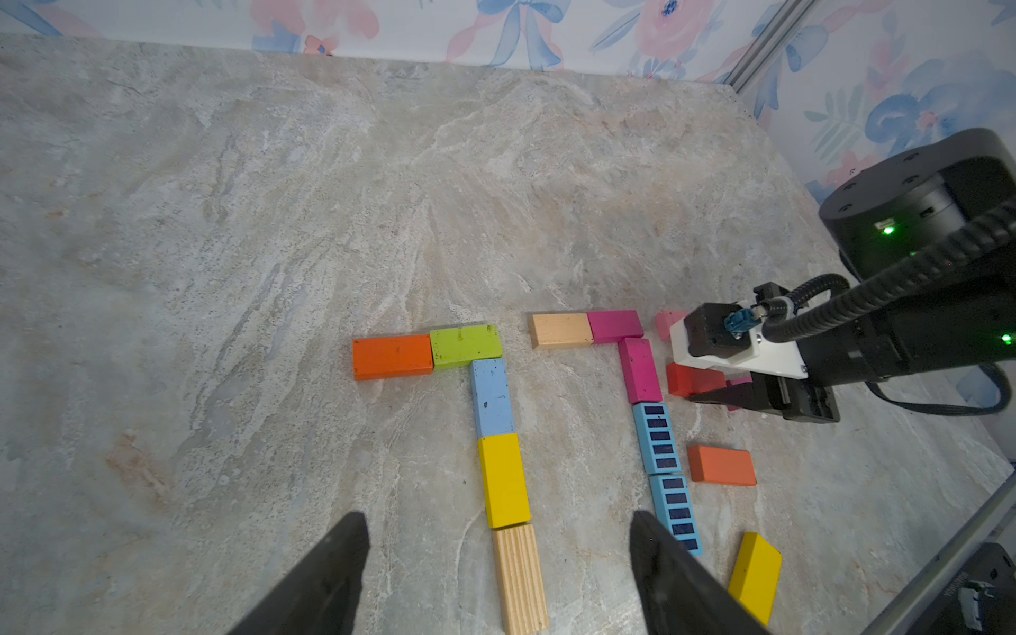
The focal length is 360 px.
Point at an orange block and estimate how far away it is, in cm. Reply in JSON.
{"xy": [386, 358], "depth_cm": 28.4}
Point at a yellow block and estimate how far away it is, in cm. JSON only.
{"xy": [760, 561], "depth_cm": 30.2}
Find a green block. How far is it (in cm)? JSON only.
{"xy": [463, 345], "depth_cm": 30.6}
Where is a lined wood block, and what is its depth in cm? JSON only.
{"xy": [520, 576], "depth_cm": 24.9}
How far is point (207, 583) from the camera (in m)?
0.217
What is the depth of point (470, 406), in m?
0.302
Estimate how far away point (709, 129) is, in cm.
60.4
